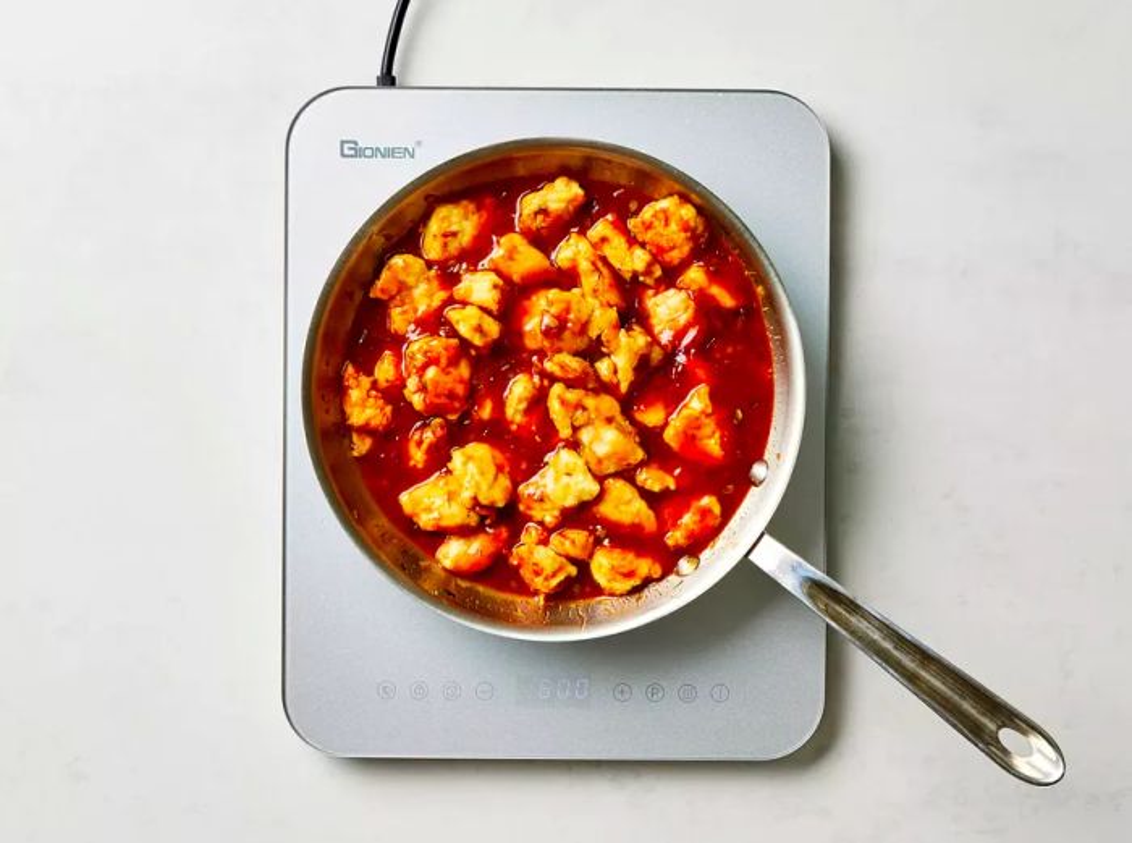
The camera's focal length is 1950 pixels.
For the red sauce, the width is 22.6 cm.
For the battered chicken chunk located at (460, 489), the width is 3.7 cm.
For the pan rim, the width is 26.3 cm.
For the frying pan located at (736, 534), the width is 24.0 cm.
For the silver induction cooktop located at (521, 685), the width is 29.6 cm.
Setting the battered chicken chunk located at (460, 489) against the pan handle located at (922, 672), the bigger one is the pan handle.
